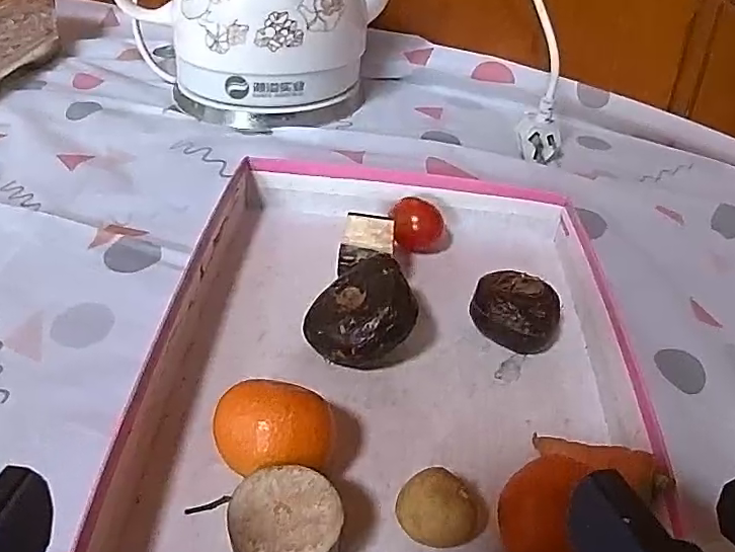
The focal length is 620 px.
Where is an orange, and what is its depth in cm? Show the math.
Location: (265, 423)
Edge pixels: (213, 427), (331, 427)
Apparent size = 331 - 213 = 118 px
True size ≈ 3.8 cm
Depth = focal length · true size / apparent size = 620 · 3.8 / 118 = 20.0 cm
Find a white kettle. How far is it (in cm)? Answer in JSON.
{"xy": [271, 8], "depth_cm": 38.5}
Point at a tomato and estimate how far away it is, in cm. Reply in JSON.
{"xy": [417, 223], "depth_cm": 31.3}
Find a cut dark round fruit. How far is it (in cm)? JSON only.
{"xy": [282, 520], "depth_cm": 17.3}
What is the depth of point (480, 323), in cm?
26.9
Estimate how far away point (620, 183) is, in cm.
38.7
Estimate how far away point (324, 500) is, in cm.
17.7
